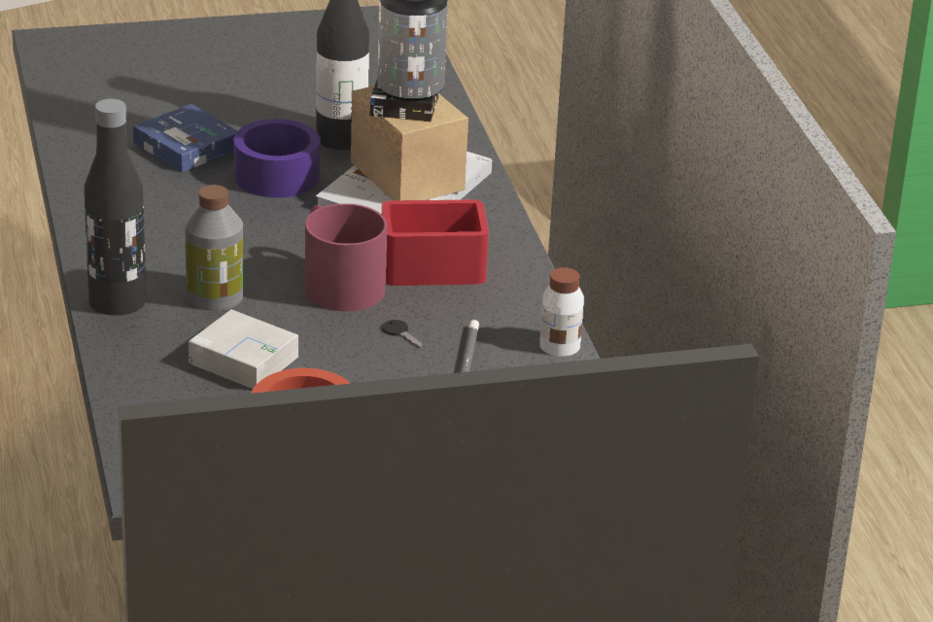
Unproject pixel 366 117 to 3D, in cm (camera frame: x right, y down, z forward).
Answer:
(-11.1, -21.6, 289.8)

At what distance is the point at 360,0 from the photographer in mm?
5337

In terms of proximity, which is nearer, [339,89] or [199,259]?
[199,259]

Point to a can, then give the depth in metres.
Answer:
(412, 48), 2.807 metres

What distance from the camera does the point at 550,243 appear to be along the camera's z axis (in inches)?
142.36

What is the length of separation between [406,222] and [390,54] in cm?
18.3

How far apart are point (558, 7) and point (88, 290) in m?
2.768

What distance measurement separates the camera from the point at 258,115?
10.127 ft

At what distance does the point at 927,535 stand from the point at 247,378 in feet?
5.242

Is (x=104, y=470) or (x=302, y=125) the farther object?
(x=302, y=125)

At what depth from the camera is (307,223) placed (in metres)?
2.721

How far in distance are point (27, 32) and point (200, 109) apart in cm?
32.8

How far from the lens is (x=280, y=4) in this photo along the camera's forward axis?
17.410 feet

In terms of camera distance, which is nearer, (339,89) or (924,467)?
(339,89)

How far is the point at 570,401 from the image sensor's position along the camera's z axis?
2.200m

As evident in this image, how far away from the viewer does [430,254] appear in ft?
9.058

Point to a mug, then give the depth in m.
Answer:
[345, 257], 2.695 m

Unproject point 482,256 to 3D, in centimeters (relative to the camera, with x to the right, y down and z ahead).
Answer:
(1.7, -5.9, 277.0)

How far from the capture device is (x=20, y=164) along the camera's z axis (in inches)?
185.34
